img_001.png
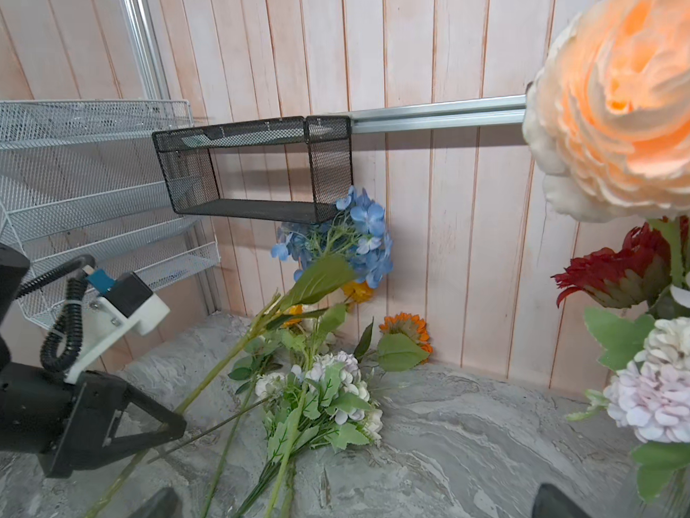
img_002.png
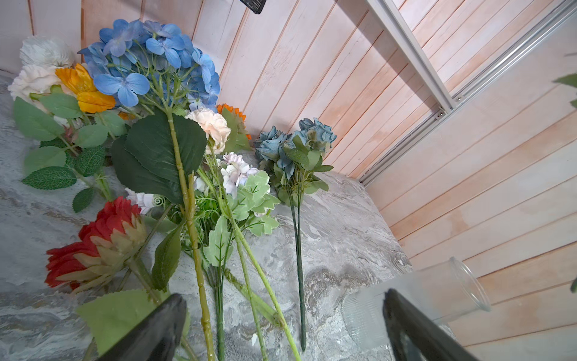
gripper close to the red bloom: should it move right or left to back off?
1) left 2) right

2

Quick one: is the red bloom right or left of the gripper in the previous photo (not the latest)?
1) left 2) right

2

